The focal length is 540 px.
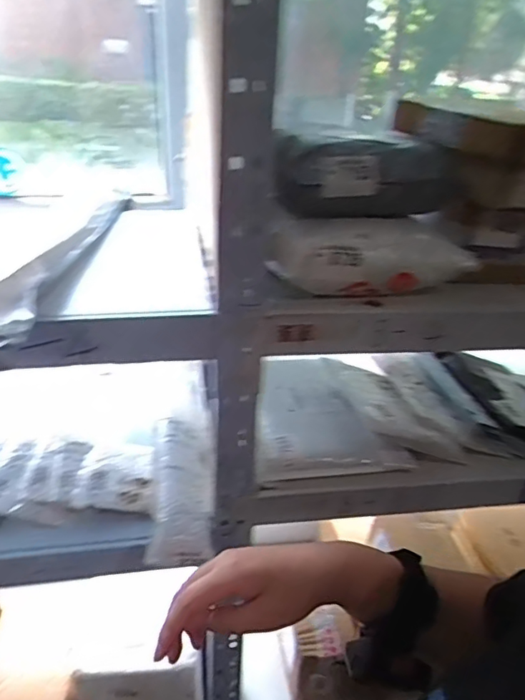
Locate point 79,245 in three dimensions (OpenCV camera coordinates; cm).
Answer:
(-21.1, -12.0, 62.6)

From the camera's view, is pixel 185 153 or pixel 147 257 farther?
pixel 147 257

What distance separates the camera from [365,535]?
3.195 feet

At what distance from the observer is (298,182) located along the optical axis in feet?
1.76

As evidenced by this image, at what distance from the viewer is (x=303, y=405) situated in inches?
30.47

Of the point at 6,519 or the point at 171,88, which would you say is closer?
the point at 6,519

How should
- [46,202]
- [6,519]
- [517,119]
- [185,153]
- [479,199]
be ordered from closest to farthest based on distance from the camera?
1. [517,119]
2. [479,199]
3. [6,519]
4. [185,153]
5. [46,202]

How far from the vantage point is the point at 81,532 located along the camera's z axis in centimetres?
66.9

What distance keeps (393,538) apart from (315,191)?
0.67m

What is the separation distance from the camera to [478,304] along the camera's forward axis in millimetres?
590

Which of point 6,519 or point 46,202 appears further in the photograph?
point 46,202

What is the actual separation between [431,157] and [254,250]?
227 mm

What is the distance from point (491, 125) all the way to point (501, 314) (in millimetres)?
191

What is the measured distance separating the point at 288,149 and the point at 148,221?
48.7cm

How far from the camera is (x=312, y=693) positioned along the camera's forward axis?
91.7 centimetres

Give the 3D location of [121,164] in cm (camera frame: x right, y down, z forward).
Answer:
(-24.8, -32.6, 95.7)

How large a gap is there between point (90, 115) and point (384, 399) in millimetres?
674

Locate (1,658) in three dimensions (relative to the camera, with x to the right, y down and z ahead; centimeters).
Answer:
(-44.0, 51.8, 91.4)

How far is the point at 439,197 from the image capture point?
1.905 feet

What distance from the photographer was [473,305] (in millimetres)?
586

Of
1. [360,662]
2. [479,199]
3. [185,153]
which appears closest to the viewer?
[360,662]

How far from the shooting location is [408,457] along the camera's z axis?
2.321 ft

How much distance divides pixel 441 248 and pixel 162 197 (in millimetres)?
577
